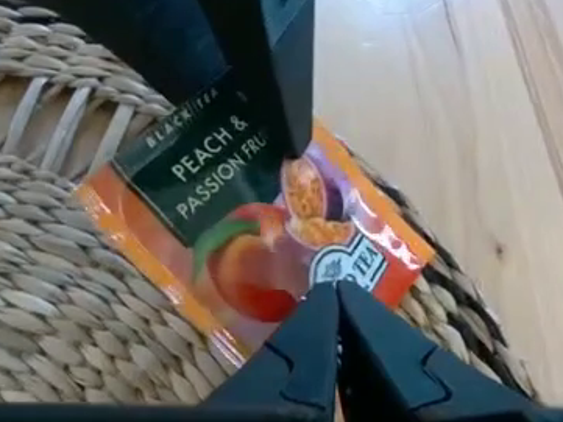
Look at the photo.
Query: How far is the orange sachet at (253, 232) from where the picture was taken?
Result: 12.1 cm
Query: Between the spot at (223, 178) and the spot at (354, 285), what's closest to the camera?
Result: the spot at (354, 285)
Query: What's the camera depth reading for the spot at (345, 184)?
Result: 12.9 cm
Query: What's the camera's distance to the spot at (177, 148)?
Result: 11.9 cm
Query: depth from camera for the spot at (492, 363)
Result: 13.4 cm
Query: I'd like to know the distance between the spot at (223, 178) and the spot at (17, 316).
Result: 6.4 cm
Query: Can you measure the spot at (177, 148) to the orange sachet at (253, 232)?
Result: 2.7 cm
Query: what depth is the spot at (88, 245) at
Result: 13.9 cm
